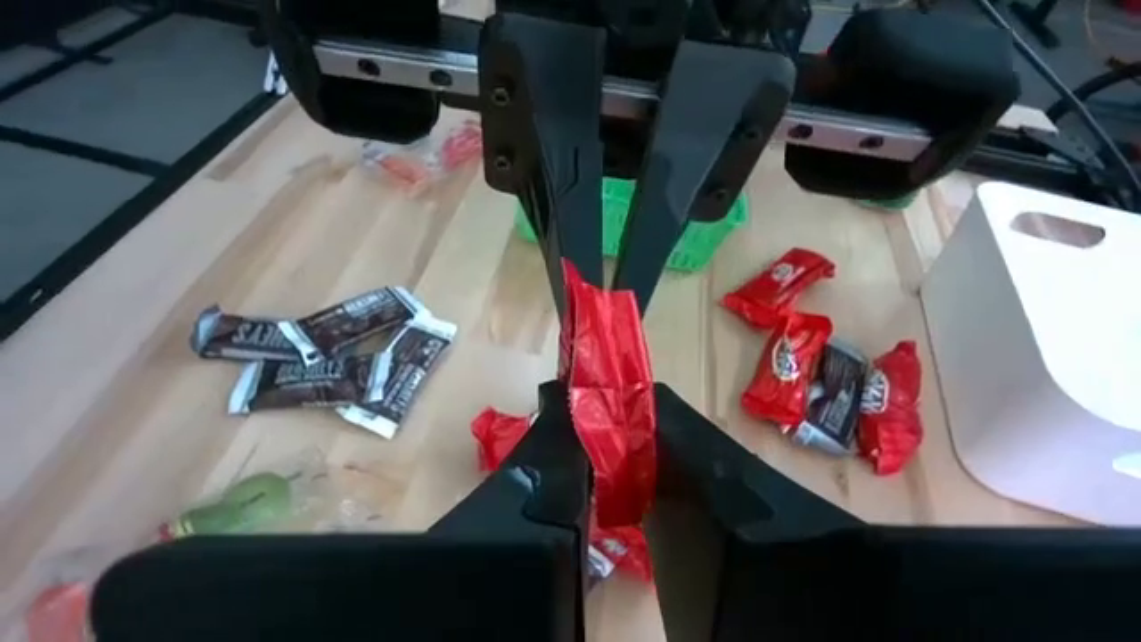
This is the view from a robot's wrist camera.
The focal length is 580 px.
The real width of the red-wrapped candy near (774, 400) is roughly 1.1 inches.
